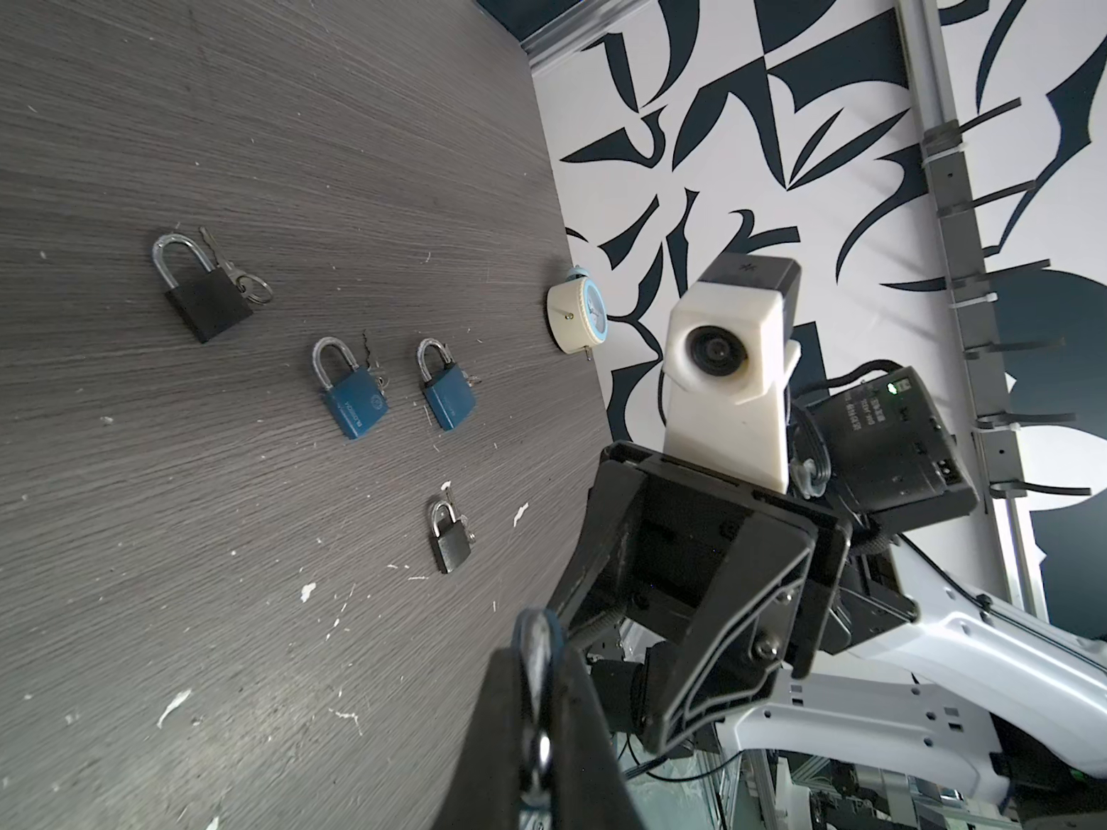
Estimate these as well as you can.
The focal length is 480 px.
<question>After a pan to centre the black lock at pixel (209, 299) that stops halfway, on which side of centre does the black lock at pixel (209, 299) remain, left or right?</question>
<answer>left</answer>
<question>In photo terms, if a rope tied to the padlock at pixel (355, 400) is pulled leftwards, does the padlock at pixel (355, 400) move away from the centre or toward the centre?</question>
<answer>away from the centre</answer>
